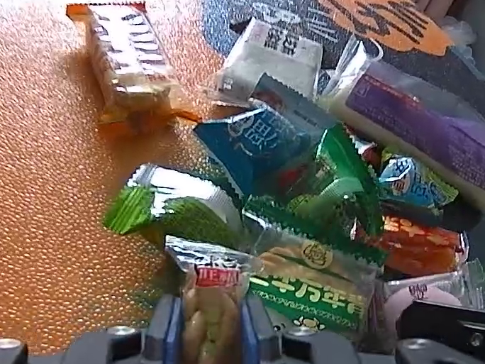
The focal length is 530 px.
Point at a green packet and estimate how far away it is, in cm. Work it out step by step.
Pixel: (161, 202)
Edges: (119, 192), (242, 232)
Apparent size = √((242 − 119)² + (232 − 192)²) = 129 px
True size ≈ 4.8 cm
Depth = focal length × true size / apparent size = 530 × 4.8 / 129 = 19.7 cm
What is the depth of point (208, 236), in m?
0.193
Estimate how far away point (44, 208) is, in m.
0.209
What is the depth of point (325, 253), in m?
0.195
